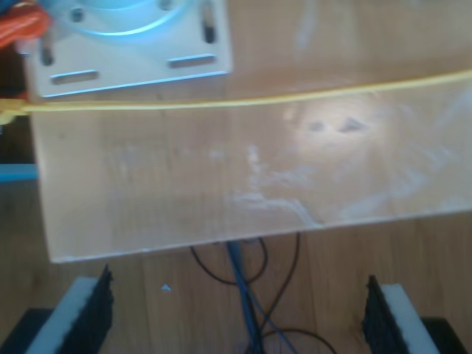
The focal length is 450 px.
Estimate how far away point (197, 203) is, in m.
0.299
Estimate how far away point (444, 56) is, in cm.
29.3
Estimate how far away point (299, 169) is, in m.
0.299
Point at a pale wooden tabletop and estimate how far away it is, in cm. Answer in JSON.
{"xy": [244, 177], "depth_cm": 29.9}
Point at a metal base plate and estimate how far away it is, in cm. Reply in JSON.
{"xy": [132, 62], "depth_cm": 29.0}
